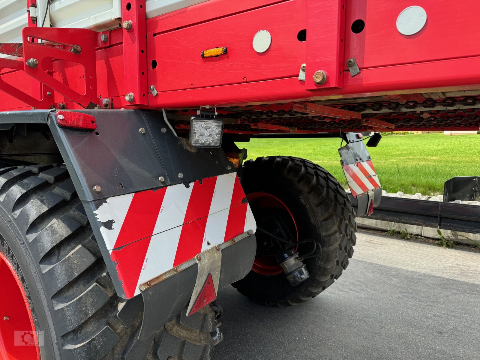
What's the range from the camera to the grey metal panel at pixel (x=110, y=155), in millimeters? 1807 mm
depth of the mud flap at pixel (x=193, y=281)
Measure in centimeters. 188.6 cm
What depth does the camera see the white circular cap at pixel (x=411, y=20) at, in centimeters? 146.7 cm
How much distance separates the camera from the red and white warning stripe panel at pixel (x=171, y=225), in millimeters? 1876 mm
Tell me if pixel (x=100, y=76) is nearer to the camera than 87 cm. No
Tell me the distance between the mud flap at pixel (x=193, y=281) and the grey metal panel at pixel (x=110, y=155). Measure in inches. 21.4 in
